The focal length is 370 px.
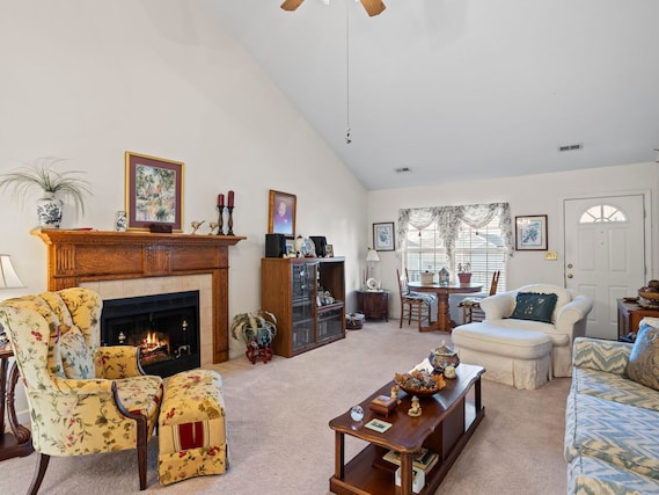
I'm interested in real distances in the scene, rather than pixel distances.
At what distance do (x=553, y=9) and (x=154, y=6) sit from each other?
12.3ft

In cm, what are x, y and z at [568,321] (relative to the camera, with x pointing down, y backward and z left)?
(75, -382, -242)

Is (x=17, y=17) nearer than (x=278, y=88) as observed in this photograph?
Yes

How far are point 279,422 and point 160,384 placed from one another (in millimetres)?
936

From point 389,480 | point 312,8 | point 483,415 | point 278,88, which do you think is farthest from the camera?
point 278,88

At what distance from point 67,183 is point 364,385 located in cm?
316

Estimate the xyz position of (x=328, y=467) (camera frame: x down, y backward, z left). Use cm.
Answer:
(132, -225, 1)

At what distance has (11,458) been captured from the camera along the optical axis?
7.72ft

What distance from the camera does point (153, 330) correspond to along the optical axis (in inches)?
149

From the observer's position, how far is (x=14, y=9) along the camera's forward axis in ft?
9.18

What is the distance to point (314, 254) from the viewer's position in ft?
17.3

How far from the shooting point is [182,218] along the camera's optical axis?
3965 mm

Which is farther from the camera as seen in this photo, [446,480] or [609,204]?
[609,204]

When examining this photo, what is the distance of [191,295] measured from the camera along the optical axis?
4018mm

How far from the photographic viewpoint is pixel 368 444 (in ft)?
8.01

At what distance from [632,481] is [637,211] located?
500 cm

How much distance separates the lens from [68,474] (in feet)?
7.14

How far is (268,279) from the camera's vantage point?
4784mm

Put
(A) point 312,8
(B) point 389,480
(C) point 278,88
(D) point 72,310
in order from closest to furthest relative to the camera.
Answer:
(B) point 389,480 → (D) point 72,310 → (A) point 312,8 → (C) point 278,88

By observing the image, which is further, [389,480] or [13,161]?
[13,161]

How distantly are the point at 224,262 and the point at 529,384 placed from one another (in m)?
3.38

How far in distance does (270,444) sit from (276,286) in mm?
2349

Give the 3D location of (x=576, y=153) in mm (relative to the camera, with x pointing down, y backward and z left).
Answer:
(-1281, -5144, -3365)
